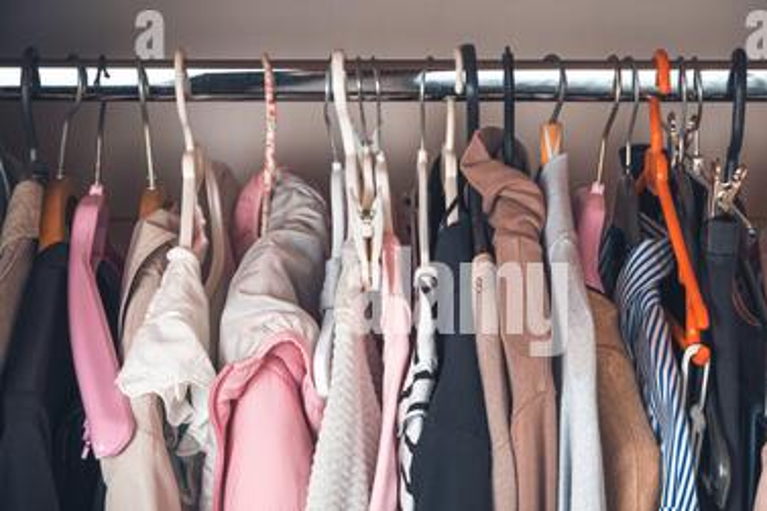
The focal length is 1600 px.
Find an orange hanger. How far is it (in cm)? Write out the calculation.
Pixel: (670, 216)
Opposite edges: (658, 53), (698, 363)
Size in the image = sqrt((698 - 658)^2 + (363 - 53)^2) = 313 px
Actual size ≈ 25.0 cm
Distance from the camera = focal length * actual size / size in the image = 1600 * 25.0 / 313 = 127.8 cm
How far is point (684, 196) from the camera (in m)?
1.287
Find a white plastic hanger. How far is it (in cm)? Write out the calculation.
Pixel: (357, 180)
Opposite edges: (334, 51), (373, 286)
Size in the image = sqrt((373 - 334)^2 + (286 - 51)^2) = 238 px
Actual size ≈ 18.8 cm
Distance from the camera = focal length * actual size / size in the image = 1600 * 18.8 / 238 = 126.4 cm
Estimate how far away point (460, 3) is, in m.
1.590
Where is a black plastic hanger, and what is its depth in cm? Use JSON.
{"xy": [745, 271], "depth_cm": 128.1}
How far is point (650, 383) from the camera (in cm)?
123.3
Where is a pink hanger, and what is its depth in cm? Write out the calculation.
Pixel: (92, 316)
Opposite edges: (100, 60), (104, 455)
Size in the image = sqrt((104 - 100)^2 + (455 - 60)^2) = 395 px
Actual size ≈ 30.2 cm
Distance from the camera = focal length * actual size / size in the image = 1600 * 30.2 / 395 = 122.3 cm
